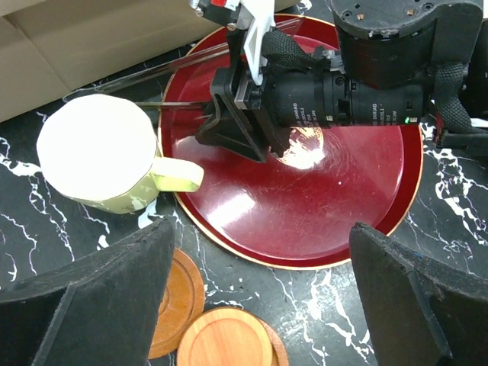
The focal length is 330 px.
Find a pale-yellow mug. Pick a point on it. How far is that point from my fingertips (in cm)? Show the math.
Where the fingertips would meet: at (260, 225), depth ~ 14.9 cm
Pale-yellow mug: at (101, 156), depth ~ 24.0 cm
Ahead = object depth - fingertip depth = 24.0 - 14.9 = 9.1 cm
Right of the fingertips ~ -11.8 cm
Down from the fingertips ~ -3.9 cm
Total distance = sqrt(ahead**2 + right**2 + down**2) = sqrt(9.1**2 + (-11.8)**2 + (-3.9)**2) = 15.4 cm
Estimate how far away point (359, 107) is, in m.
0.231
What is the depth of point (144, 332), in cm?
11.3
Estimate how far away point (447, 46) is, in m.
0.173
